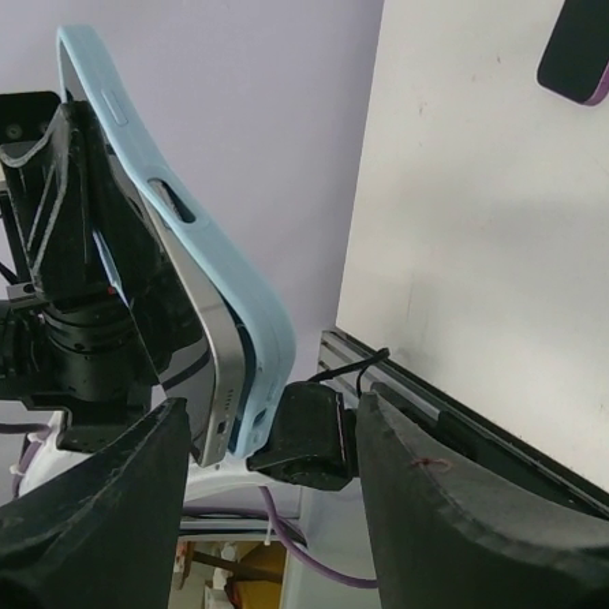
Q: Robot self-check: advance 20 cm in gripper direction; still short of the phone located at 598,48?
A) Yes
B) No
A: A
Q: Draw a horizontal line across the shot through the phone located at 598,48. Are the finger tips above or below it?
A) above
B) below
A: B
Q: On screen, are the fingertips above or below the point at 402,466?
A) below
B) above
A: B
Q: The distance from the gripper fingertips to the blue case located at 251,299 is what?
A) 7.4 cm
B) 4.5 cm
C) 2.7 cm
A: C
